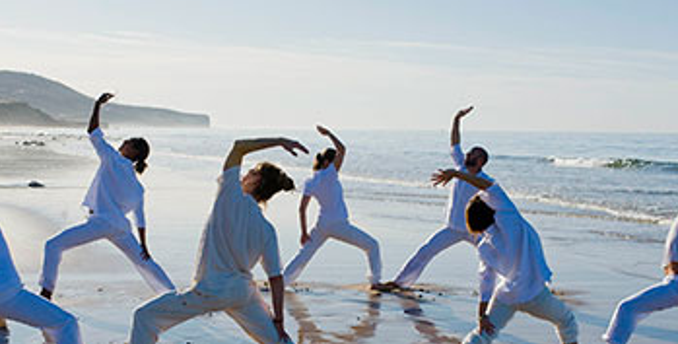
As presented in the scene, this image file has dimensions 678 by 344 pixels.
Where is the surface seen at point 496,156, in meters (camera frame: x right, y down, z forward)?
(10.07, -0.99, 58.49)

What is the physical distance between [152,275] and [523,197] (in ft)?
62.0

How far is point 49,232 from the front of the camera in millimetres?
14637

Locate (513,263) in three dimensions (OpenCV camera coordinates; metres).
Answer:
(1.24, 0.65, 6.44)

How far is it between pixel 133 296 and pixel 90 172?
21.5 meters

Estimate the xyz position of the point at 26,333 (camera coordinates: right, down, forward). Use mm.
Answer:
(-2676, 1382, 7893)

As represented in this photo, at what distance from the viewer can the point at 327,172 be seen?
10.3m

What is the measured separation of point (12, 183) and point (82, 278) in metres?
13.8

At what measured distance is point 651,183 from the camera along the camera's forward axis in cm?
3297

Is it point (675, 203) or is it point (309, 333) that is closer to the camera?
point (309, 333)

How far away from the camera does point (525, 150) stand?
71.8m

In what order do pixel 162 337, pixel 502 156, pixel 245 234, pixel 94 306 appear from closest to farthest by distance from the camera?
1. pixel 245 234
2. pixel 162 337
3. pixel 94 306
4. pixel 502 156

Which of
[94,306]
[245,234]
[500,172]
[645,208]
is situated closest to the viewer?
[245,234]

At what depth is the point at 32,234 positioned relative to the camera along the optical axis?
14.2 m

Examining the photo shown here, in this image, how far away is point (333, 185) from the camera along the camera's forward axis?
10382mm

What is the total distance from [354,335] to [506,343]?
1342 mm

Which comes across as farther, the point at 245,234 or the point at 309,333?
the point at 309,333

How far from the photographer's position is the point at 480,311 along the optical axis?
22.8 ft

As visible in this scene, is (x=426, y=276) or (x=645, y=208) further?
(x=645, y=208)

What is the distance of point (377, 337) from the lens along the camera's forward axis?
26.6 feet

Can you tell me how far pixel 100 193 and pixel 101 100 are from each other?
1065 millimetres

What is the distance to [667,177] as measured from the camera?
1448 inches

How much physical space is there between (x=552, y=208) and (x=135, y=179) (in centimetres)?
1582
